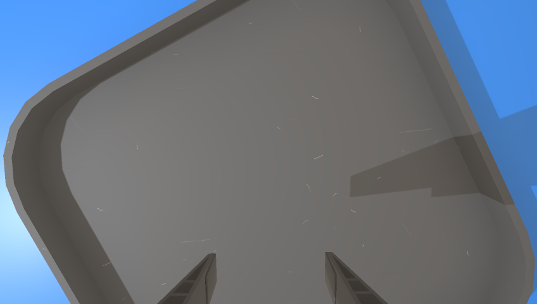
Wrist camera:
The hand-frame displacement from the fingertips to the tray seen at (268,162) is 1 mm left, 39 mm up and 85 mm forward.
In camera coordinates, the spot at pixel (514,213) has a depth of 199 mm.
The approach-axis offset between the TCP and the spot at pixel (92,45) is 93 mm.
